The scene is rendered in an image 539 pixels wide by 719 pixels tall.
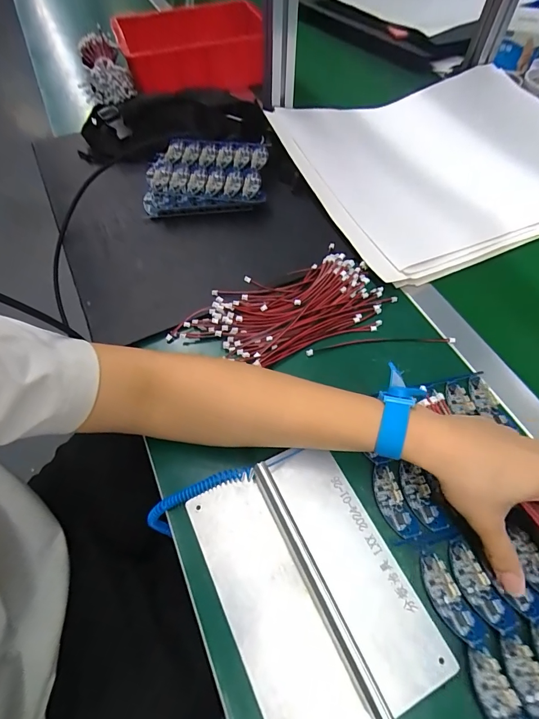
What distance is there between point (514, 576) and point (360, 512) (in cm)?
11.9

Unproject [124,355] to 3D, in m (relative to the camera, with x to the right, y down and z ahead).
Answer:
(-0.129, -0.004, 0.329)

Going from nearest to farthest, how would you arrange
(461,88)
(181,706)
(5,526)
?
(5,526)
(181,706)
(461,88)

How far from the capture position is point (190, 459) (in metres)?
0.36

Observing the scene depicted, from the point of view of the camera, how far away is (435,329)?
0.44 meters

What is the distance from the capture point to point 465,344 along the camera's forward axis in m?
0.43

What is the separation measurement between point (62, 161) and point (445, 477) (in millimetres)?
749

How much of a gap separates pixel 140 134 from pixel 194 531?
2.035 ft

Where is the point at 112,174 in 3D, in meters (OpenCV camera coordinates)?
(-0.261, -0.306, 0.612)

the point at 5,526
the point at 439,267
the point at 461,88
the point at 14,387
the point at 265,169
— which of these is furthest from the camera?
the point at 461,88

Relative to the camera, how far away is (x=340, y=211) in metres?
0.55

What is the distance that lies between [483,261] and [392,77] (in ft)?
2.12

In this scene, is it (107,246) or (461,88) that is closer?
(107,246)

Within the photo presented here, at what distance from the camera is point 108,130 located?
62.8 centimetres

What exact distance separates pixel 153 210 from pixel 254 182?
15.4 centimetres

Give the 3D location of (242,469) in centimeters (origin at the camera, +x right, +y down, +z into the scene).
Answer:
(-2.5, 10.3, 34.7)

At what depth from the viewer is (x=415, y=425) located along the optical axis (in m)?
0.28

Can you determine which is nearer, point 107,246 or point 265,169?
point 107,246

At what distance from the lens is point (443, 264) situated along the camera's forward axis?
482mm

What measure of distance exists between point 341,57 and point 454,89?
43.3 cm

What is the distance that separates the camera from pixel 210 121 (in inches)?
24.19

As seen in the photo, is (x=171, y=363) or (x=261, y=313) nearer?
(x=171, y=363)

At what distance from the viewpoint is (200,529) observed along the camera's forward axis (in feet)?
1.05
